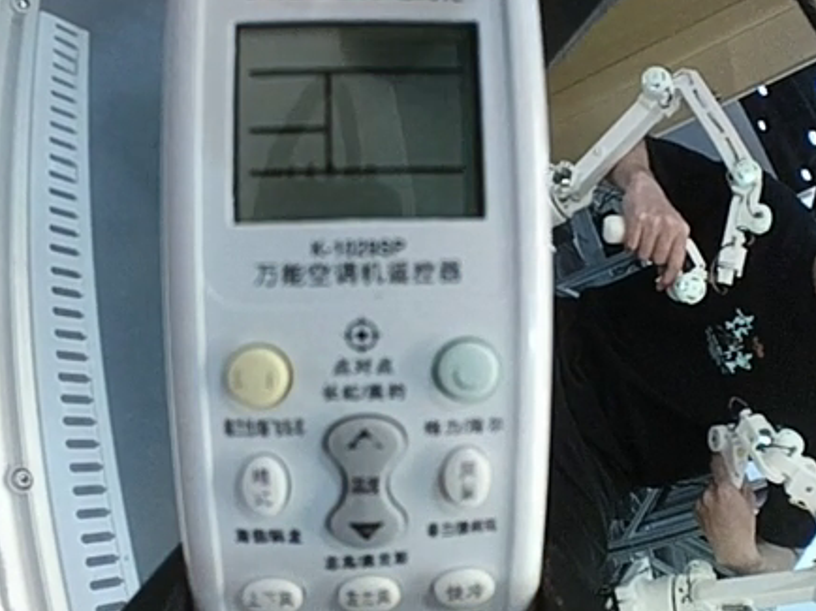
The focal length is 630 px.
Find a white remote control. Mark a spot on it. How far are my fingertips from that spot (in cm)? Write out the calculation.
Where the fingertips would meet: at (367, 578), depth ≈ 9.3 cm
White remote control: at (358, 286), depth ≈ 7.2 cm
Forward = object depth − fingertip depth = 7.2 − 9.3 = -2.1 cm
Right of the fingertips ≈ -0.1 cm
Down from the fingertips ≈ -4.9 cm
Distance = √(forward² + right² + down²) = √((-2.1)² + (-0.1)² + (-4.9)²) = 5.3 cm
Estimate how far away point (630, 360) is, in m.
0.880
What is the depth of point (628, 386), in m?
0.870
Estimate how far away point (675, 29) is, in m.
2.240
